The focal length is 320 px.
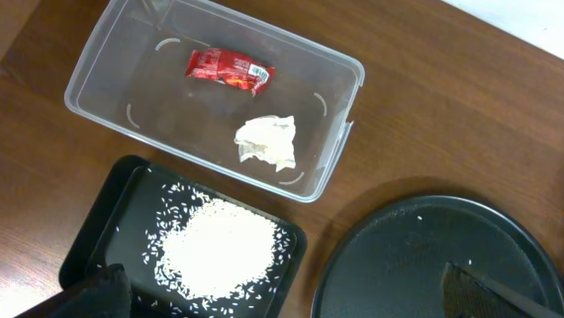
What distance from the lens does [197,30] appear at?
460 mm

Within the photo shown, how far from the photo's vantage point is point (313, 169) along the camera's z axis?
0.464m

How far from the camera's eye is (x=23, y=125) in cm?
45.8

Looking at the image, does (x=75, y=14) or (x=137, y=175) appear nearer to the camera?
(x=137, y=175)

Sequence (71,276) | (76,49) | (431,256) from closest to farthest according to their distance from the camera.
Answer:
(71,276) → (431,256) → (76,49)

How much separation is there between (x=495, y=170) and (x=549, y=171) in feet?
0.292

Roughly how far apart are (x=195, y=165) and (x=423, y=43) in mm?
404

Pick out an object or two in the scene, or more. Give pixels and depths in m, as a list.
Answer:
- white tissue wad (266, 144): 0.438 m
- red sauce packet (227, 68): 0.451 m

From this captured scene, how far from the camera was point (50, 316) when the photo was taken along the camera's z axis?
6.5cm

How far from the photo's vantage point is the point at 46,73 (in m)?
0.473

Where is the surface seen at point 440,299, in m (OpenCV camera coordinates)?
(0.225, 0.199, 0.443)

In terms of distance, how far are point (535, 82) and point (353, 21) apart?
31.0 centimetres

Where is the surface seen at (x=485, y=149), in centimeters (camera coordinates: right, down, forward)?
(31.3, -1.5, 48.5)

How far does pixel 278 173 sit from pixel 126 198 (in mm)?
213

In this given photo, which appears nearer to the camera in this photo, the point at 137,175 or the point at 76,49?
the point at 137,175

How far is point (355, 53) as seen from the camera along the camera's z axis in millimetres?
502

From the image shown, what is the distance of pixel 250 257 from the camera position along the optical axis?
43.9 centimetres

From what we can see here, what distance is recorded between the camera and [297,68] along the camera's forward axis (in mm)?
457
